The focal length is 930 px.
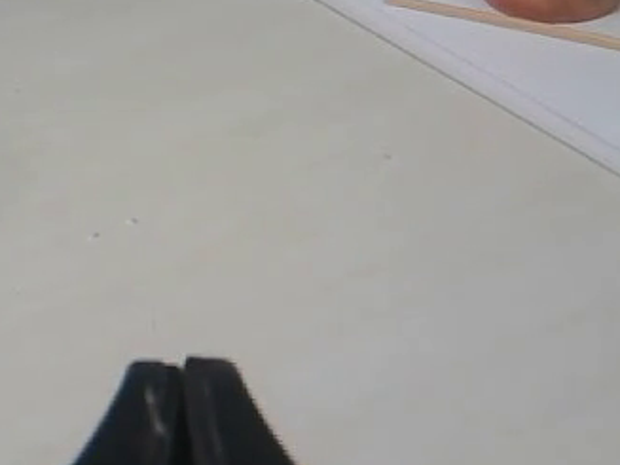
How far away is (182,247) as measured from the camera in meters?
0.42

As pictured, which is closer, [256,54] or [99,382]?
[99,382]

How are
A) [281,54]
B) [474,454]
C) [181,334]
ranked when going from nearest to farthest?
[474,454] < [181,334] < [281,54]

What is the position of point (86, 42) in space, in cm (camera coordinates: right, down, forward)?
(-14.3, -12.2, 58.3)

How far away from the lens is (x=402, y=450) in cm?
33.4

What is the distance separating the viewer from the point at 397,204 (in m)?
0.44

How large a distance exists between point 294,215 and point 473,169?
0.09 m

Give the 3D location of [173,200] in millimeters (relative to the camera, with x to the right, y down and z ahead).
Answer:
(-66, -15, 449)

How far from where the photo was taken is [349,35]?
0.58 metres

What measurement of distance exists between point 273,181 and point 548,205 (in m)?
0.13

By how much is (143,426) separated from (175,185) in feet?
1.21

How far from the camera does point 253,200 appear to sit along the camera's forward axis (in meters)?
0.45

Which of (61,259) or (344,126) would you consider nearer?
(61,259)

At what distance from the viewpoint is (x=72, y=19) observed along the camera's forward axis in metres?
0.61

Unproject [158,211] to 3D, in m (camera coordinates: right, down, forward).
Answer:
(-0.072, -0.010, 0.443)

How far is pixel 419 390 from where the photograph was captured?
35.6 cm

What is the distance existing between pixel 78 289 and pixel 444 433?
0.536ft

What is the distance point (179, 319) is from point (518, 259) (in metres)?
0.15

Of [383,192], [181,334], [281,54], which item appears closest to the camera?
[181,334]

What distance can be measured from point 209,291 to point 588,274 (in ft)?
0.51

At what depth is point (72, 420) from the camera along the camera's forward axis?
34.3 cm

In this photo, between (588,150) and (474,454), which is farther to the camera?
(588,150)

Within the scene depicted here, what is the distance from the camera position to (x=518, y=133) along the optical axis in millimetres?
490
